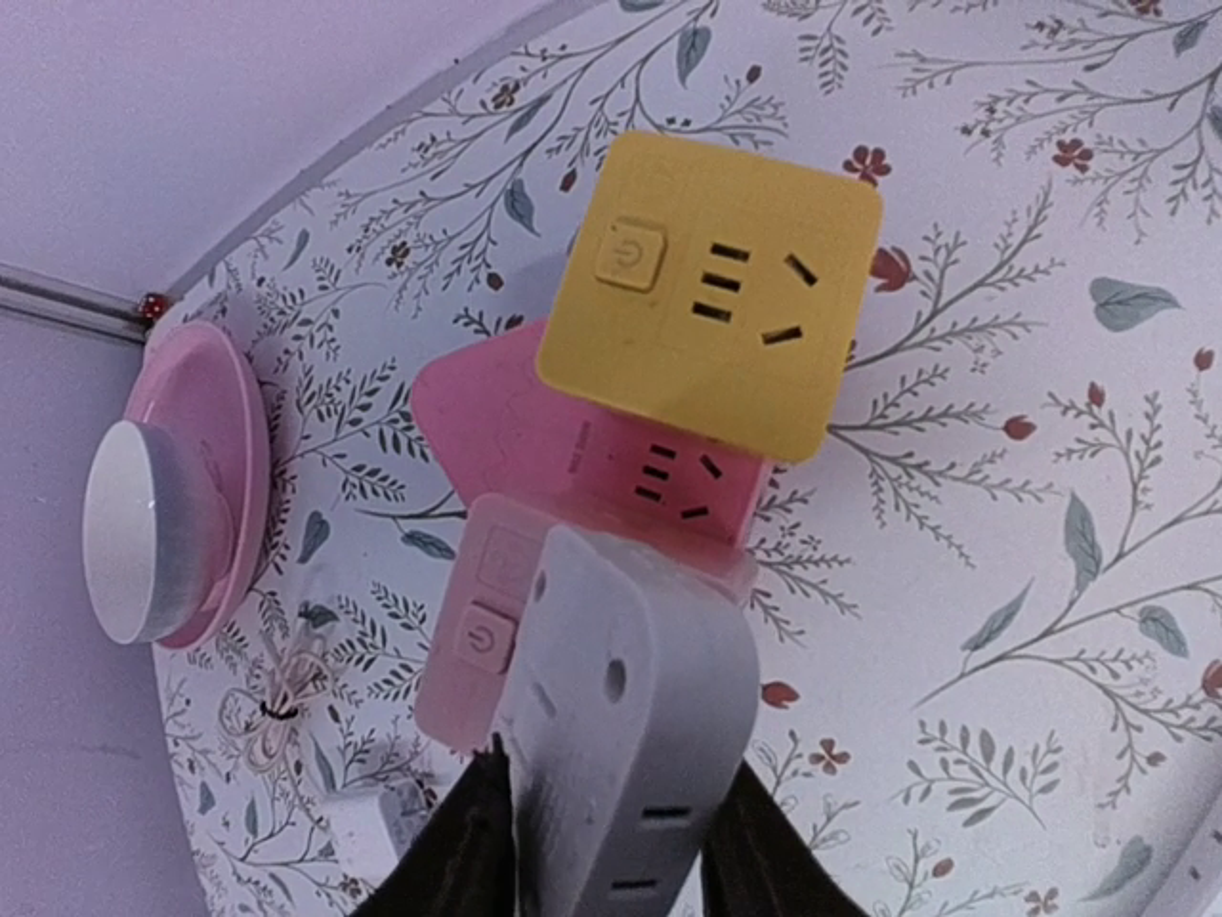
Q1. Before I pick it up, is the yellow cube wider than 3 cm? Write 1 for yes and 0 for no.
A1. 1

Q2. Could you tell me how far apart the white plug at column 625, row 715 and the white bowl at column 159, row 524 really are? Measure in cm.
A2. 28.1

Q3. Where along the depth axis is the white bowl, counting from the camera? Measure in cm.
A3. 25.6

